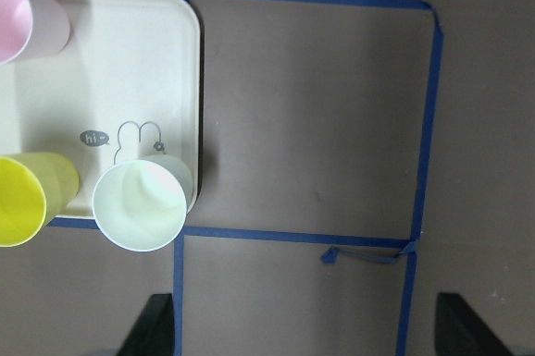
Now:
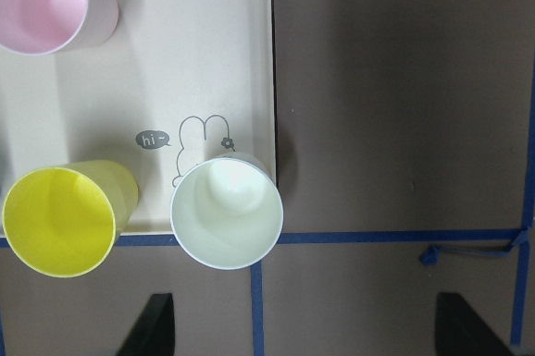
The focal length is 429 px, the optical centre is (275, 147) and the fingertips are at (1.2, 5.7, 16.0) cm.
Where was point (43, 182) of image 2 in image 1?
out of view
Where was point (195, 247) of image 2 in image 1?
[115, 232]
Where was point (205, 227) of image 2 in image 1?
[130, 216]
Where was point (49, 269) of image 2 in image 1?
out of view
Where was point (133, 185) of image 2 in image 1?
[74, 175]
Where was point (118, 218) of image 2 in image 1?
[50, 202]
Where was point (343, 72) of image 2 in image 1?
[262, 95]
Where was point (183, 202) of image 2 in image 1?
[107, 195]
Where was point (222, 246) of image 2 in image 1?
[139, 233]
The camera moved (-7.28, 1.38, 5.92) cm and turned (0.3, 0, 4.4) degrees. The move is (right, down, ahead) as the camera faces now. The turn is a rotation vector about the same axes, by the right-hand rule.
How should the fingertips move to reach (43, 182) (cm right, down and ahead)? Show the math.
Same point in image 1: out of view, so can't triangulate
Estimated depth ≈ 30.2 cm
Right of the camera = (x - centre x) · depth / focal length = (43 - 275) · 30.2 / 429 = -16.3 cm
Down from the camera = (y - centre y) · depth / focal length = (182 - 147) · 30.2 / 429 = 2.5 cm
Offset = (right, down, depth) - fingertips = (-16.3, 2.5, 30.2) - (1.2, 5.7, 16.0) = (-17.5, -3.2, 14.2) cm
Would the fingertips close on that exact spot? no
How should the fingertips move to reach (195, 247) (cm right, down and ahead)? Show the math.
Same point in image 1: (115, 232)
Lens distortion: small
With the camera's turn undone = (115, 232) rotated by (-0.3, 0, -4.4) degrees = (122, 246)
Parallax in x = 122 - 195 = -73 px
Pixels from centre = 122 - 275 = -153 px
Depth = (focal length · move right - pixels from centre · move ahead) / parallax = (429 · (-7.28) - (-153) · 5.92) / (-73) = (-3123.12 - (-905.76)) / (-73) = -2217.36 / (-73) = 30.4 cm
Right of the camera = (x - centre x) · depth / focal length = (195 - 275) · 30.4 / 429 = -5.7 cm
Down from the camera = (y - centre y) · depth / focal length = (247 - 147) · 30.4 / 429 = 7.1 cm
Offset = (right, down, depth) - fingertips = (-5.7, 7.1, 30.4) - (1.2, 5.7, 16.0) = (-6.9, 1.4, 14.4) cm
Would the fingertips close on that exact spot? no
